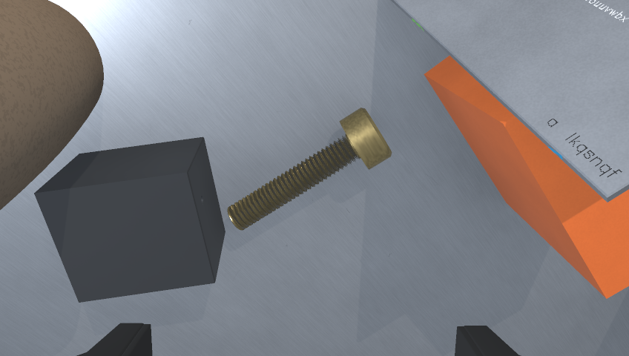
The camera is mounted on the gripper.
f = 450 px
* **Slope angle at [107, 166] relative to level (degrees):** 90°
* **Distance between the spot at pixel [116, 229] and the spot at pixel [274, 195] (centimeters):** 7.9cm
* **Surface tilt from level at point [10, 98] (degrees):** 89°
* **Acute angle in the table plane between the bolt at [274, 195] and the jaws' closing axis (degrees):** 33°
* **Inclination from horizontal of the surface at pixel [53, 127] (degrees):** 87°
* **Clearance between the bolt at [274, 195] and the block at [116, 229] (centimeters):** 0.7cm
